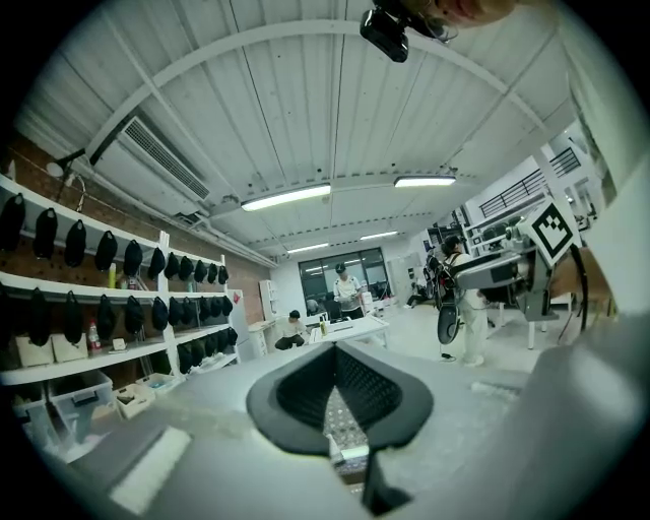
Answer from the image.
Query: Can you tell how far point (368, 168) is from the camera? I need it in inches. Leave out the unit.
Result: 79.3
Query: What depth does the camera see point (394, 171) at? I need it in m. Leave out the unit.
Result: 2.126
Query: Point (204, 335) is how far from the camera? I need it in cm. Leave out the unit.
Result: 127.1
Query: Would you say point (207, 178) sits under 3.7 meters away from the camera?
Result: yep
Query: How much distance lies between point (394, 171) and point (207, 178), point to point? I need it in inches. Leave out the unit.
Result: 106.4
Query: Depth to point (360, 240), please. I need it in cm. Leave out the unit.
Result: 471.9
